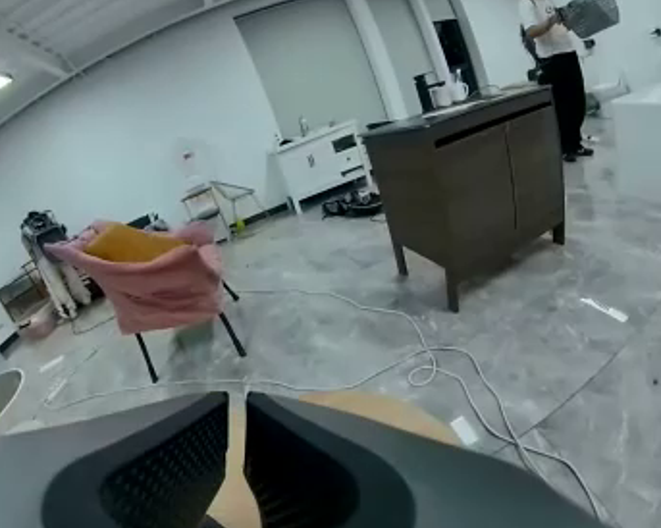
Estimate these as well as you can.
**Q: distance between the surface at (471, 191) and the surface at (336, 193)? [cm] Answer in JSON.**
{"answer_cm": 259.5}

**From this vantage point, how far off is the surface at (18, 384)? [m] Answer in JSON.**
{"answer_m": 0.710}

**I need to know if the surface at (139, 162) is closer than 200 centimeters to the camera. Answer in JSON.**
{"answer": false}

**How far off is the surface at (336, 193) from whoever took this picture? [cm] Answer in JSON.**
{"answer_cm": 357.5}

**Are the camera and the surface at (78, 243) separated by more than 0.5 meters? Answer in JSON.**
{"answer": true}

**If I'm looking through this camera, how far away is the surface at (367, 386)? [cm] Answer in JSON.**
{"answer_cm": 103.8}

